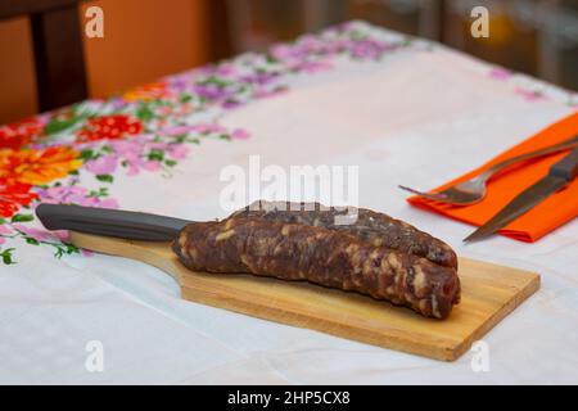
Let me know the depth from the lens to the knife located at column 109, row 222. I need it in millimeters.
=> 1098 mm
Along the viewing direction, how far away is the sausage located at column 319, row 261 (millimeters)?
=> 1003 mm
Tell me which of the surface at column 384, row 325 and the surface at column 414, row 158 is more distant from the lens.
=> the surface at column 414, row 158
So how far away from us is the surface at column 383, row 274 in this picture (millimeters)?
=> 983 mm
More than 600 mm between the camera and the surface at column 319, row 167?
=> yes
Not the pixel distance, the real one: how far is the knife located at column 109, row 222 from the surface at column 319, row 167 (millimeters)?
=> 224 mm
